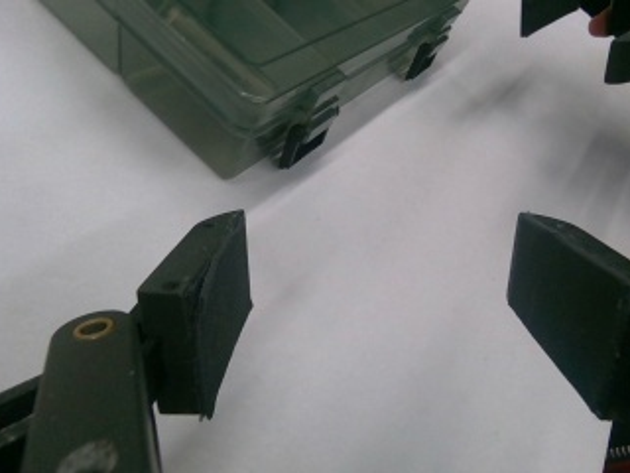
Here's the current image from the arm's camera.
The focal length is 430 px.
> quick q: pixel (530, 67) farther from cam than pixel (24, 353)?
yes
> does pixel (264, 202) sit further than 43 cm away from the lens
no
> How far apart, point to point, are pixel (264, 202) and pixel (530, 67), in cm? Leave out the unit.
27.7
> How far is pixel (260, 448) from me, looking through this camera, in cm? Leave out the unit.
13.6
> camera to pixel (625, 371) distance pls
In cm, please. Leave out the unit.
7.0
